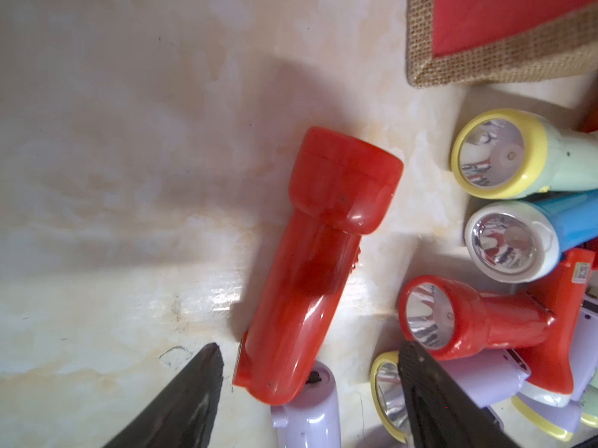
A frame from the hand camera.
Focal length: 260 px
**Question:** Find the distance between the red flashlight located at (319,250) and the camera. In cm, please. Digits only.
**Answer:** 11.0

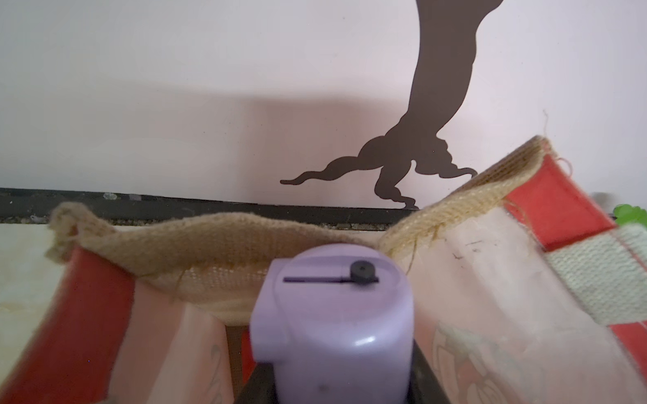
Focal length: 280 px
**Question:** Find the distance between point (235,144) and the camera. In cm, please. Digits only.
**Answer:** 27.5

